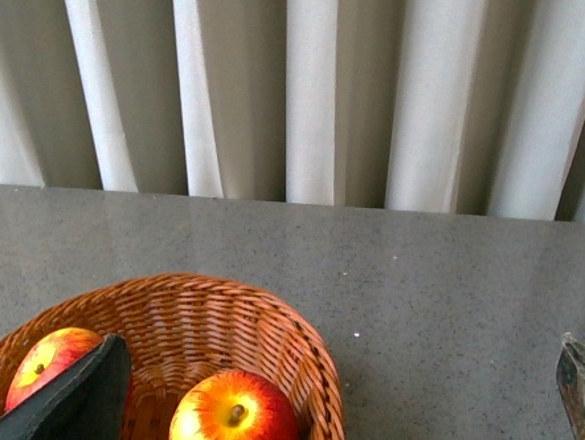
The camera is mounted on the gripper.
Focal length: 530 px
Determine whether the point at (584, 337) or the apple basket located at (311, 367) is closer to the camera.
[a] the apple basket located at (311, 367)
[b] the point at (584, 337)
[a] the apple basket located at (311, 367)
